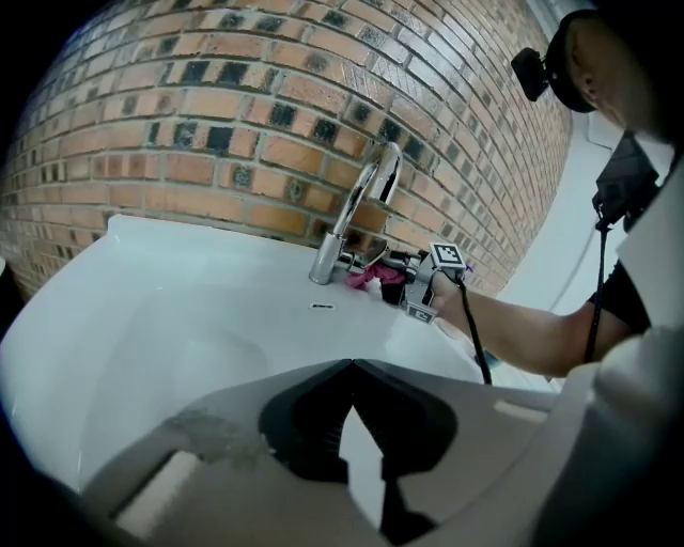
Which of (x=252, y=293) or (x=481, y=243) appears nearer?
(x=252, y=293)

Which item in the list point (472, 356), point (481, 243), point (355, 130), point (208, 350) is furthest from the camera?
point (481, 243)

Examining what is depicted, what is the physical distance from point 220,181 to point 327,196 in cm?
20.7

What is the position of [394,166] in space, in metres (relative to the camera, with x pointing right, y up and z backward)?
(0.047, 0.106, -0.133)

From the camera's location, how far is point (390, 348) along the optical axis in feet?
1.000

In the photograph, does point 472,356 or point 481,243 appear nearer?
point 472,356

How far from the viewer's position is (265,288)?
0.270 metres

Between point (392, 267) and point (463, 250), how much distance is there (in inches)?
15.60

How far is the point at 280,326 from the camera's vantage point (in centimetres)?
24.5

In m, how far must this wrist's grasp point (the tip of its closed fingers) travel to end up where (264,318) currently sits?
0.190

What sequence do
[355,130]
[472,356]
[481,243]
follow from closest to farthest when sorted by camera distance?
[355,130]
[472,356]
[481,243]

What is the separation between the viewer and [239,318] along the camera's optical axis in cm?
22.0

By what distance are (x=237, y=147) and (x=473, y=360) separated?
68.4 cm

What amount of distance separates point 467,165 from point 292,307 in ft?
1.839

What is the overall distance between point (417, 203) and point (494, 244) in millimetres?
517

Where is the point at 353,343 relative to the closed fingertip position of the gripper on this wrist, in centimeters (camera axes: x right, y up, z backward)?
(0.6, -7.0, -17.3)

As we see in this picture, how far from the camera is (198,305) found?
19.6cm

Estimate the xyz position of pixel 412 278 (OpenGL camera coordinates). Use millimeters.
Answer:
(130, -4, -302)

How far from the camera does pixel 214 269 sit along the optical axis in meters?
0.242

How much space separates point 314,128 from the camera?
22.2 cm

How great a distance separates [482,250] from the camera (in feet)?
1.816

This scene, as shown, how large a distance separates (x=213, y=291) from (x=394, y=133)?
1.472ft

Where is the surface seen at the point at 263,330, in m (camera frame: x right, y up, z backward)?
(-0.128, -0.085, -0.228)

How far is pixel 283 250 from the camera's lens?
32.6cm

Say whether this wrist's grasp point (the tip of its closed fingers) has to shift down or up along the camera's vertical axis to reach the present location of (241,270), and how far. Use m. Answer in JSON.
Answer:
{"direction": "up", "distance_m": 0.064}

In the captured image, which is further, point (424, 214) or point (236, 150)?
point (424, 214)

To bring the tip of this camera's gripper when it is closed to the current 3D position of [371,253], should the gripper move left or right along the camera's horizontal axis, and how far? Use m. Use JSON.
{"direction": "right", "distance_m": 0.041}
